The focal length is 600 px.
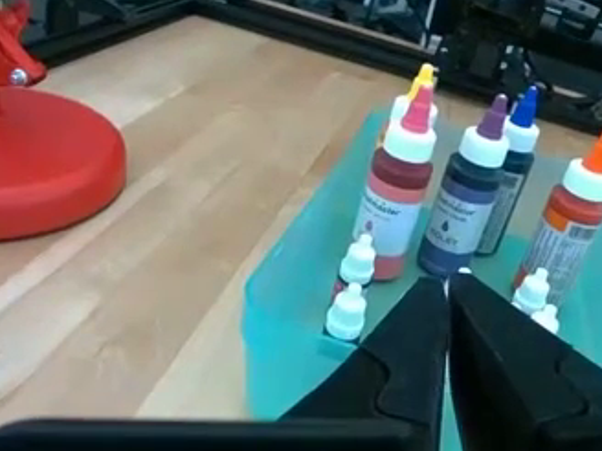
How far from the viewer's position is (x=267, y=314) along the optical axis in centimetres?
23.1

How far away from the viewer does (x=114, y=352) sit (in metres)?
0.29

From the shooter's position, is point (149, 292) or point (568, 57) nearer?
point (149, 292)

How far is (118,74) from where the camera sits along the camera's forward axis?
0.56m

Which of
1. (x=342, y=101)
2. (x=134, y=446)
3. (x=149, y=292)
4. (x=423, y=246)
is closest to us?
(x=134, y=446)

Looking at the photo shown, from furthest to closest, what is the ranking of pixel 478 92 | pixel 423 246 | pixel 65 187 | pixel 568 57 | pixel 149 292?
pixel 568 57, pixel 478 92, pixel 423 246, pixel 65 187, pixel 149 292

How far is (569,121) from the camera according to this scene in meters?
0.68

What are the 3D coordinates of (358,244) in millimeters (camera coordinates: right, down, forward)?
(32, 10, 317)

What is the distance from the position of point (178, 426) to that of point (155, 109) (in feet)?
1.64

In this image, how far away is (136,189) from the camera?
404 millimetres

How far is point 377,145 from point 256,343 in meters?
0.19

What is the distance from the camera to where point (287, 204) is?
1.389ft

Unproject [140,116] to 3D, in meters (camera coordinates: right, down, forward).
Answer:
(-0.125, -0.088, 0.496)

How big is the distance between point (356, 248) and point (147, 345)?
11.2 cm

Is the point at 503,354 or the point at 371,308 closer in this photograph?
the point at 503,354

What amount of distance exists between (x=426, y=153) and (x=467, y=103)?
1.320ft

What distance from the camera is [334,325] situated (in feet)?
0.92

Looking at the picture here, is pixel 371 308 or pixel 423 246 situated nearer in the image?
pixel 371 308

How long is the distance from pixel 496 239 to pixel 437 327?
0.34 metres

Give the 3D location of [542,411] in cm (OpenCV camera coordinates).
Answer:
(2.5, 1.9, 5.8)

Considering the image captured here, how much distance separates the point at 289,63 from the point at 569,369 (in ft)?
2.13

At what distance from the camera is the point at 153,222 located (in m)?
0.38

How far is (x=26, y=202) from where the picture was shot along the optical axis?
33.9cm
